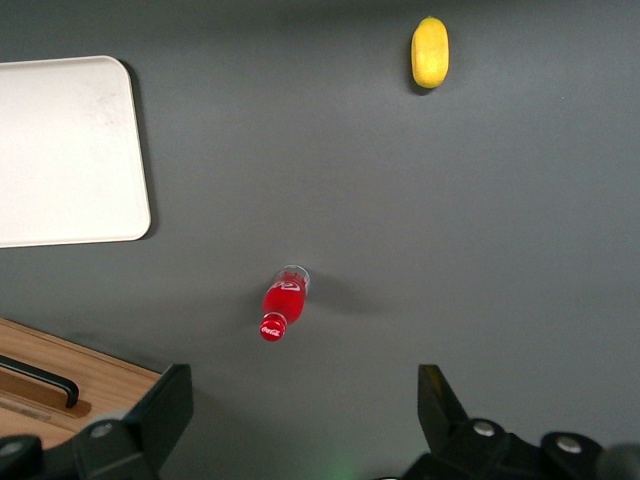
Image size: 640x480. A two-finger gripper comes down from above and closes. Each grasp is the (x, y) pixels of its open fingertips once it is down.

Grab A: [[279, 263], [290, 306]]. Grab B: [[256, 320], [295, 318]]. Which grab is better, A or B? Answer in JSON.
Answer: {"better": "B", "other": "misses"}

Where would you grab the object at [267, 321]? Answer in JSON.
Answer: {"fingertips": [[255, 313], [295, 328]]}

